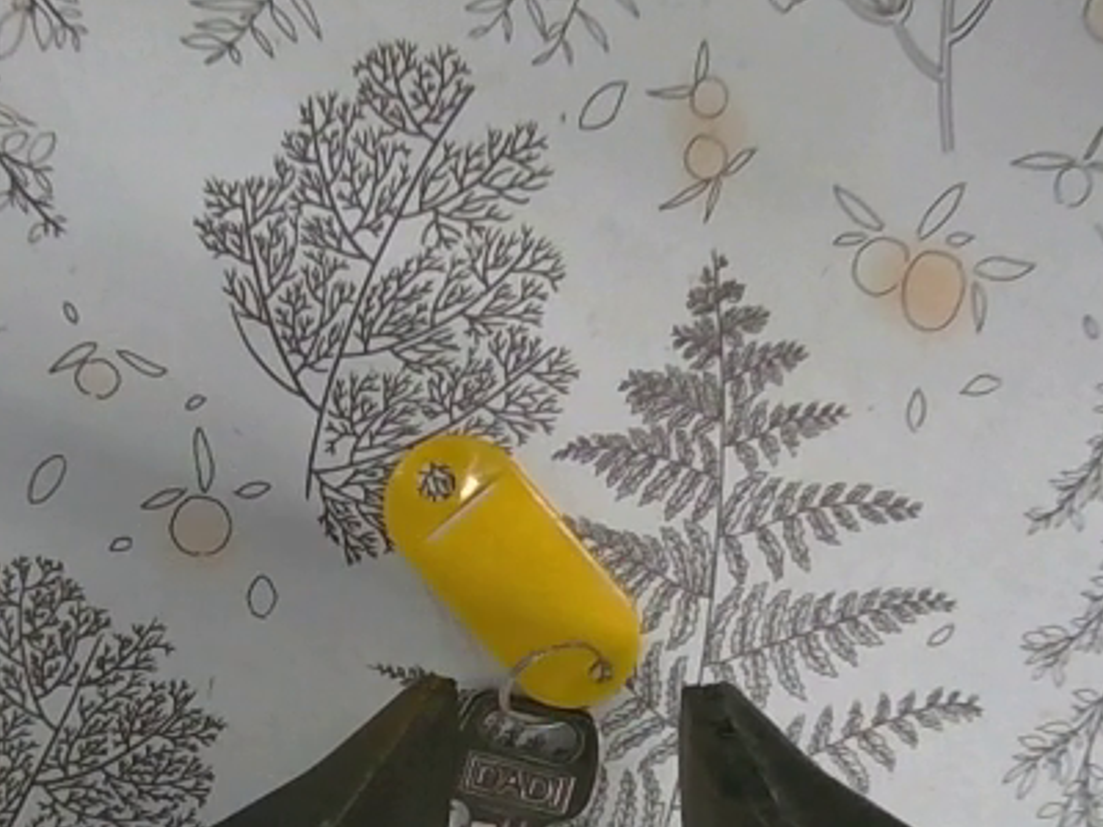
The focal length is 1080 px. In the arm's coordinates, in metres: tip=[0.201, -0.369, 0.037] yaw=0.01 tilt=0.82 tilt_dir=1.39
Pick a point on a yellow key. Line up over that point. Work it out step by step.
Yellow key: pixel (467, 516)
Going straight down, the gripper lands at: (541, 683)
Error right in the picture ≈ -0.012 m
Error up in the picture ≈ 0.026 m
Picture right, in the arm's axes = (cos(yaw), sin(yaw)) = (cos(0.01), sin(0.01)) = (1.000, 0.010)
Picture up, in the arm's axes = (-sin(yaw), cos(yaw)) = (-0.010, 1.000)
Move = error right × picture right + error up × picture up = -0.012 × (1.000, 0.010) + 0.026 × (-0.010, 1.000) = (-0.012, 0.026) m
Goal = tip + move = (0.201, -0.369) + (-0.012, 0.026) = (0.189, -0.343) m
Distance to move = √((-0.012)² + 0.026²) = 0.029 m
Already lined up (within 0.02 m)? 0.029 ≥ 0.02, so no
